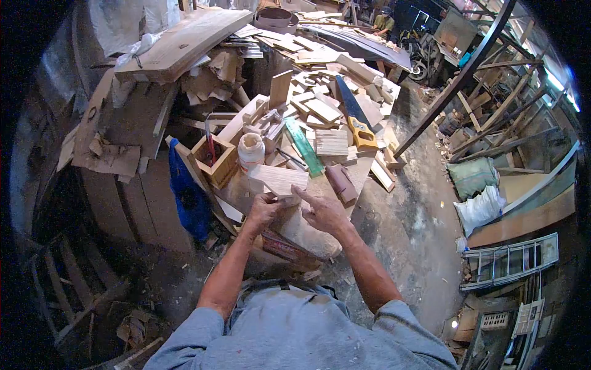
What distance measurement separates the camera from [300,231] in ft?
1.820

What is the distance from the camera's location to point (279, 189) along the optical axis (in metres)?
0.486

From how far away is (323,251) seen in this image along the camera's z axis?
53.7 centimetres

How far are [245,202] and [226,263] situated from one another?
0.227m

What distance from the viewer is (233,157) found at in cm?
56.2

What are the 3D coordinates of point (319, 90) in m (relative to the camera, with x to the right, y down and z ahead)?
(0.091, -0.471, 0.794)

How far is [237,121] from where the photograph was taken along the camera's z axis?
22.37 inches

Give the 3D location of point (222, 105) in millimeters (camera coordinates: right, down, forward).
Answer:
(-404, -445, 857)

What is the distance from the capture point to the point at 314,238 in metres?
0.552

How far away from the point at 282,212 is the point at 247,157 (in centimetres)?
19.2

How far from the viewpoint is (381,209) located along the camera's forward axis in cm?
162.1

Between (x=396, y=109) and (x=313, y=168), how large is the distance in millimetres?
2376

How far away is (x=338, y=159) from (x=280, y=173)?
10.01 inches

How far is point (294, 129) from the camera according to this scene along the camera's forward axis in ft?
2.198

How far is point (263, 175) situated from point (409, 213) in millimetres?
1696

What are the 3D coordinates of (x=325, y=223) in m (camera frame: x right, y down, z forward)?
(0.062, 0.079, 0.450)

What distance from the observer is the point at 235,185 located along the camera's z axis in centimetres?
56.9

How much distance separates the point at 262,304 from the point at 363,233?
1309 mm
